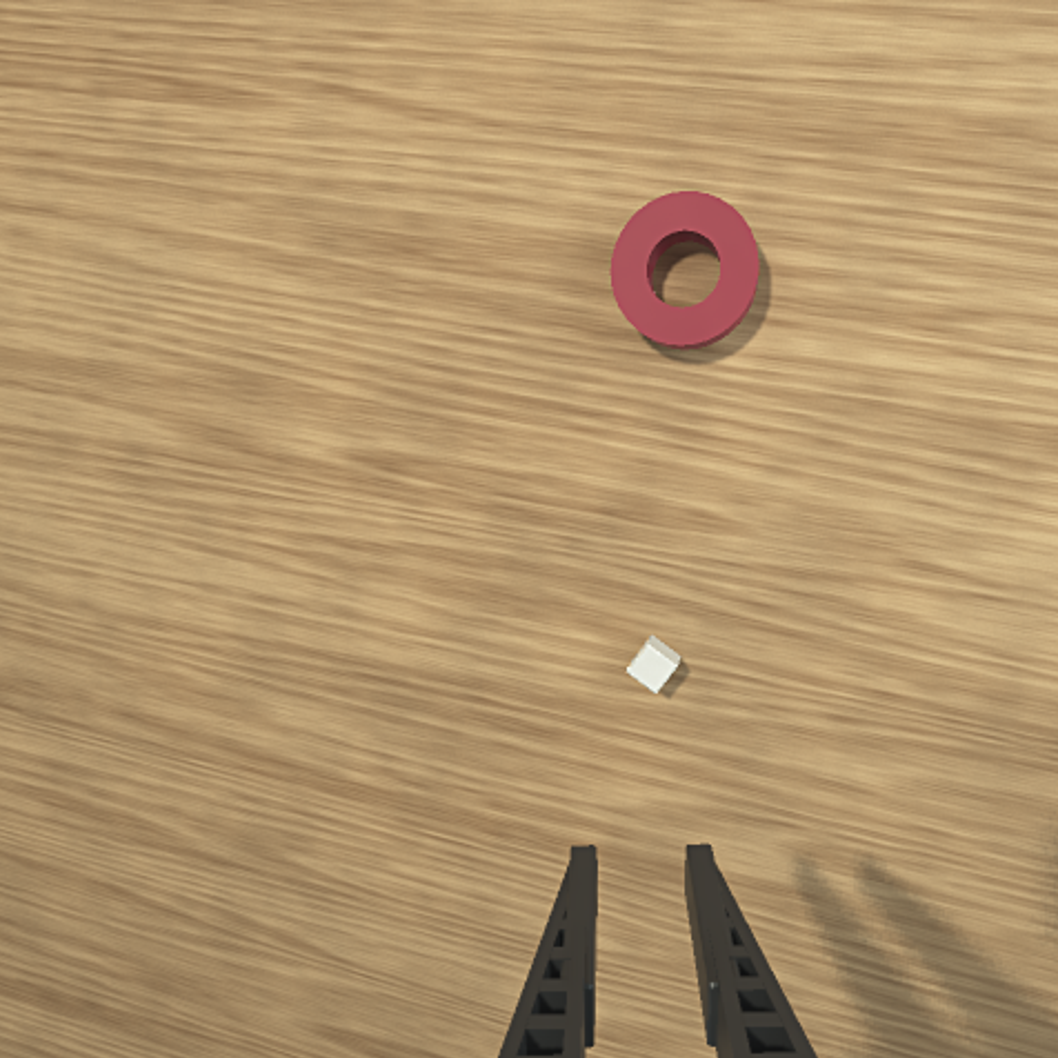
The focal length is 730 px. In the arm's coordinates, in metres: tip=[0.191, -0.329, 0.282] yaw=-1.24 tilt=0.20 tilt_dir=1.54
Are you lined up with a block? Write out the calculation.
Block: at (654, 663)
Where the gripper would land: (698, 640)
Error right in the picture: about -0.018 m
Error up in the picture: about -0.006 m
Picture right, in the arm's axes = (cos(yaw), sin(yaw)) = (cos(-1.24), sin(-1.24)) = (0.325, -0.946)
Picture up, in the arm's axes = (-sin(yaw), cos(yaw)) = (0.946, 0.325)
Move = error right * picture right + error up * picture up = -0.018 * (0.325, -0.946) + (-0.006) * (0.946, 0.325) = (-0.012, 0.015) m
New position = tip + move = (0.191, -0.329) + (-0.012, 0.015) = (0.179, -0.314) m
Distance to move = sqrt((-0.012)^2 + 0.015^2) = 0.019 m
Lined up (within 0.02 m)? 0.019 < 0.02, so yes
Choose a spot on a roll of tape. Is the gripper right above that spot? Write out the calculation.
Roll of tape: at (667, 232)
Where the gripper would land: (698, 640)
Error right in the picture: about -0.012 m
Error up in the picture: about 0.187 m
Picture right, in the arm's axes = (cos(yaw), sin(yaw)) = (cos(-1.24), sin(-1.24)) = (0.325, -0.946)
Picture up, in the arm's axes = (-sin(yaw), cos(yaw)) = (0.946, 0.325)
Move = error right * picture right + error up * picture up = -0.012 * (0.325, -0.946) + 0.187 * (0.946, 0.325) = (0.173, 0.072) m
New position = tip + move = (0.191, -0.329) + (0.173, 0.072) = (0.364, -0.257) m
Distance to move = sqrt(0.173^2 + 0.072^2) = 0.187 m
Lined up (within 0.02 m)? 0.187 >= 0.02, so no
